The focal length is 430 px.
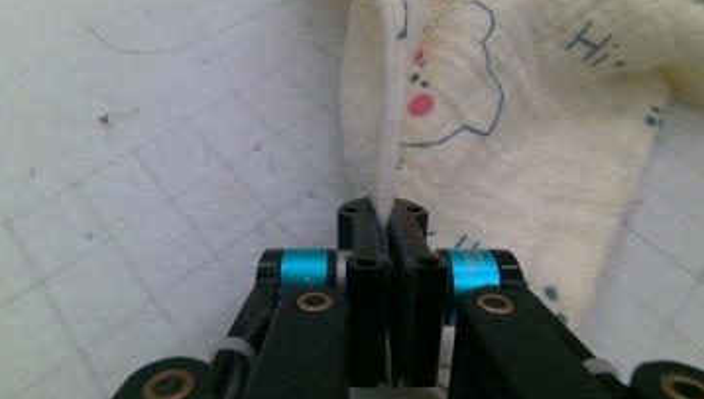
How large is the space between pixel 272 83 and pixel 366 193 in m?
0.071

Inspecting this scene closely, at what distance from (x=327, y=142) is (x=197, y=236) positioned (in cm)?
5.2

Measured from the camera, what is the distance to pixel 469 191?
11.9 centimetres

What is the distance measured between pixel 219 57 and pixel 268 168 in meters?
0.056

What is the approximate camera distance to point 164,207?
12.5cm

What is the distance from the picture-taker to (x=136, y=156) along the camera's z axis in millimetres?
134

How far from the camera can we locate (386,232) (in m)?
0.094

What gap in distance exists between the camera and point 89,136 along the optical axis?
0.137 meters

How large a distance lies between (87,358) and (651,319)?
14.8 centimetres

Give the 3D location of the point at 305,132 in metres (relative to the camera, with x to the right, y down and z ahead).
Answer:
(-0.016, -0.022, 0.144)

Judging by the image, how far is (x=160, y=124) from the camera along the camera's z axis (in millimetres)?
142

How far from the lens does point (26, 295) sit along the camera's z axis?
0.108m

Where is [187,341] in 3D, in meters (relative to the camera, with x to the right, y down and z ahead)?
(-0.042, 0.036, 0.105)

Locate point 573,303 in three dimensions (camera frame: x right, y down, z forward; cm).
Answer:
(5.5, 2.6, 10.7)

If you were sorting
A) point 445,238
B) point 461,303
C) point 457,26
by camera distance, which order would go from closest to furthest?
point 461,303
point 445,238
point 457,26

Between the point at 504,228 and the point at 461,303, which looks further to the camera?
the point at 504,228

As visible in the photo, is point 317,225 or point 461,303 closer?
point 461,303

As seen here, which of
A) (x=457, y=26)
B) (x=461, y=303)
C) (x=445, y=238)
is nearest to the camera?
(x=461, y=303)

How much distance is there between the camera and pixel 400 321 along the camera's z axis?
0.079 m

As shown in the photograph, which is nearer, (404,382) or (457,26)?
(404,382)

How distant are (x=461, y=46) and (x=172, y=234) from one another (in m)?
0.104

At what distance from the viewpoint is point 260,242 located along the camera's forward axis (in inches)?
4.78

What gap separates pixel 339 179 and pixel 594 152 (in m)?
0.080
